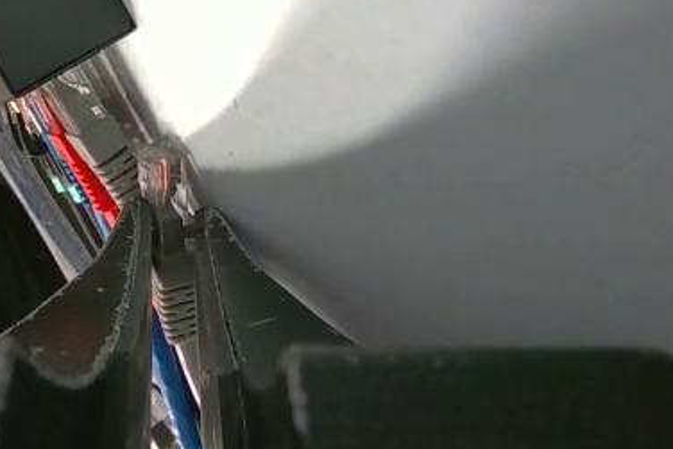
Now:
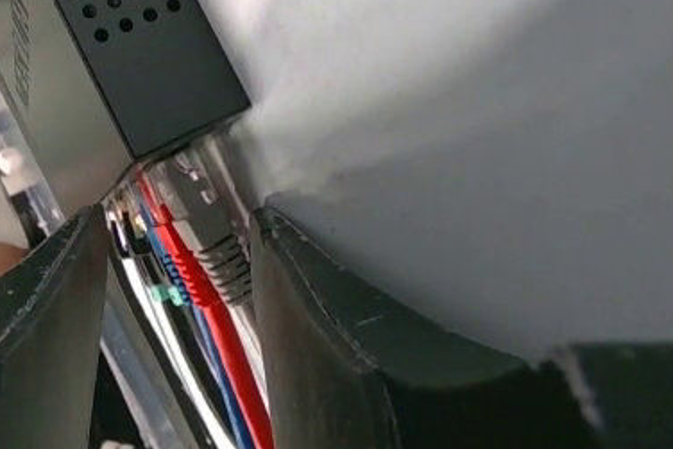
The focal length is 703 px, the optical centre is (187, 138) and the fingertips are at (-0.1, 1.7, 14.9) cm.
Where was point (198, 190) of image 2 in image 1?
[89, 106]
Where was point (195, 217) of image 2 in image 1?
[87, 133]
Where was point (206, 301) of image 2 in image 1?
[106, 206]
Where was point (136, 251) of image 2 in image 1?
[33, 152]
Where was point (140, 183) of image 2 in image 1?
[30, 97]
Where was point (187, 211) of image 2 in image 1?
[78, 128]
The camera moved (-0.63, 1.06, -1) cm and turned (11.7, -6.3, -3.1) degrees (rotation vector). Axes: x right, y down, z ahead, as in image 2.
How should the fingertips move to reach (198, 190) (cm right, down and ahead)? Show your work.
Match in image 1: (89, 106)
Lens distortion: small
Without the rotation = (89, 106) rotated by (-11.7, 6.3, 3.1) degrees = (164, 247)
Parallax in y = 247 - 190 = 57 px
Pixels from centre = 247 - 138 = 109 px
Depth = (focal length × move down - pixels from centre × move ahead) / parallax = (703 × 1.06 - 109 × (-1)) / 57 = (745.18 - (-109)) / 57 = 854.18 / 57 = 15.0 cm
Right of the camera = (x - centre x) × depth / focal length = (198 - 187) × 15.0 / 703 = 0.2 cm
Down from the camera = (y - centre y) × depth / focal length = (190 - 138) × 15.0 / 703 = 1.1 cm
Offset = (right, down, depth) - fingertips = (0.2, 1.1, 15.0) - (-0.1, 1.7, 14.9) = (0.3, -0.6, 0.1) cm
Is that point where the fingertips would close? yes
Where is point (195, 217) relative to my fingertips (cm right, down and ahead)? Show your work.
Match in image 1: (87, 133)
Lens distortion: small
Without the rotation = (87, 133) rotated by (-11.7, 6.3, 3.1) degrees = (161, 274)
Parallax in y = 274 - 217 = 57 px
Pixels from centre = 274 - 138 = 136 px
Depth = (focal length × move down - pixels from centre × move ahead) / parallax = (703 × 1.06 - 136 × (-1)) / 57 = (745.18 - (-136)) / 57 = 881.18 / 57 = 15.5 cm
Right of the camera = (x - centre x) × depth / focal length = (195 - 187) × 15.5 / 703 = 0.2 cm
Down from the camera = (y - centre y) × depth / focal length = (217 - 138) × 15.5 / 703 = 1.7 cm
Offset = (right, down, depth) - fingertips = (0.2, 1.7, 15.5) - (-0.1, 1.7, 14.9) = (0.3, 0.0, 0.6) cm
Is that point where the fingertips would close? yes
